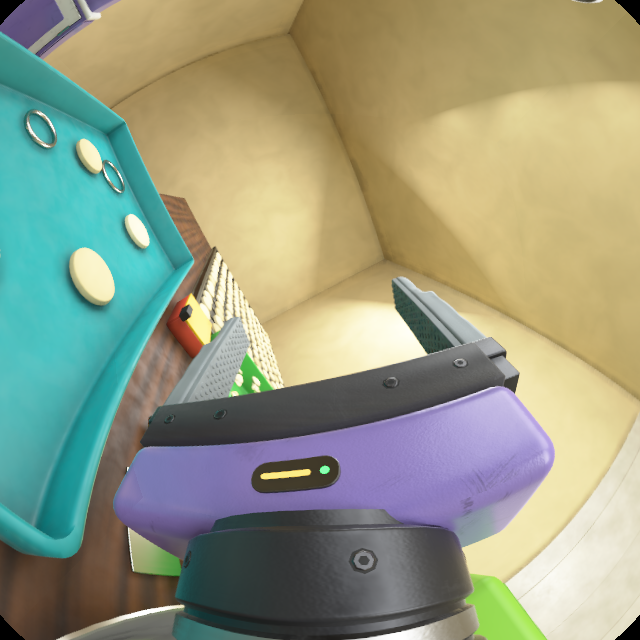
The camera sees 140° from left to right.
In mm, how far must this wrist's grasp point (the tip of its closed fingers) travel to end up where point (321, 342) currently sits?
2279

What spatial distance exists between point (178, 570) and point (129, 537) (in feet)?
0.260

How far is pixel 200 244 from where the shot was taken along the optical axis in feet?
4.787

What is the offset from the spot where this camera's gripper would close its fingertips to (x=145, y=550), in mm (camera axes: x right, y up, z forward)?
(-194, -264, -21)

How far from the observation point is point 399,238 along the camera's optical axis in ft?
9.109

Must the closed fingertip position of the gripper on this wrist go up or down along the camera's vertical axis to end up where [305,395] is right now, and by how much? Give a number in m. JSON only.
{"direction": "down", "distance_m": 0.026}

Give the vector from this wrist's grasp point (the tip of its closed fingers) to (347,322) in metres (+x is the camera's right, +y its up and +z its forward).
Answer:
(0.271, -0.030, 2.369)

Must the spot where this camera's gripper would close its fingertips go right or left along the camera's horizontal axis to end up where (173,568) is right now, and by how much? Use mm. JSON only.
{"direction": "left", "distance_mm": 174}

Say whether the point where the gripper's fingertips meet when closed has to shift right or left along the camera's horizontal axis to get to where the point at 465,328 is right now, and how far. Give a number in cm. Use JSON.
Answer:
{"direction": "right", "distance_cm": 6.2}

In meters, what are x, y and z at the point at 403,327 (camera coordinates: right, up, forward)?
(0.713, -0.064, 2.163)

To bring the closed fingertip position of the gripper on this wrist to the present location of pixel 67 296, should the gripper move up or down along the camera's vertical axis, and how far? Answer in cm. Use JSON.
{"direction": "up", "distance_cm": 2.8}

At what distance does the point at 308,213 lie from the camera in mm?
2874

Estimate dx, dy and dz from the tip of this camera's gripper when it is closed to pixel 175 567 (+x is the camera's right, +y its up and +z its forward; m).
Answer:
(-0.173, -0.305, -0.006)

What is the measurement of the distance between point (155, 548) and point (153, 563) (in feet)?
0.072

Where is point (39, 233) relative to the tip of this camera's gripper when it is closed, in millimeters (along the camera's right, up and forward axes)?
(-398, 118, 17)

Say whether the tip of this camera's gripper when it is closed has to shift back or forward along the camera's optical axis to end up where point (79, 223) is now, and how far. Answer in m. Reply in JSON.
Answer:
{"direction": "forward", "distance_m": 0.128}

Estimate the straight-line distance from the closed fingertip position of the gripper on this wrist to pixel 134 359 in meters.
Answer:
0.240

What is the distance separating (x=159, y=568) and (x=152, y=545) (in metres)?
0.030

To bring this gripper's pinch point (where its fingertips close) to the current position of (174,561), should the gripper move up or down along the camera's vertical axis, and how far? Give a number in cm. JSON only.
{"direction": "down", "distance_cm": 30.1}

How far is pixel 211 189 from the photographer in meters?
2.418
